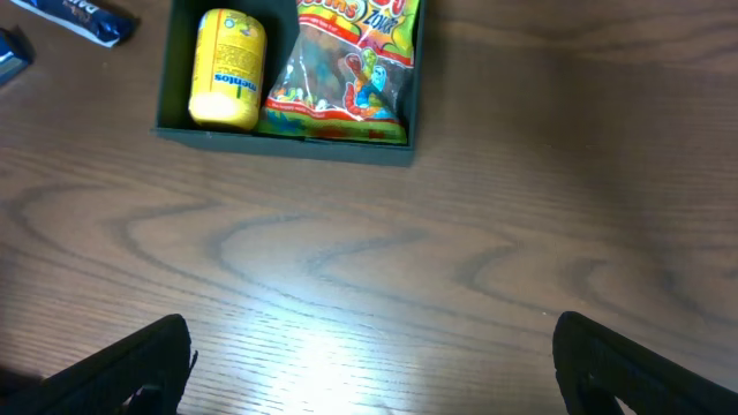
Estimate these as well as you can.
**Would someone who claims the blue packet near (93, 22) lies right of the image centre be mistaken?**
yes

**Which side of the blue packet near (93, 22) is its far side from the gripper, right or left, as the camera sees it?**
left

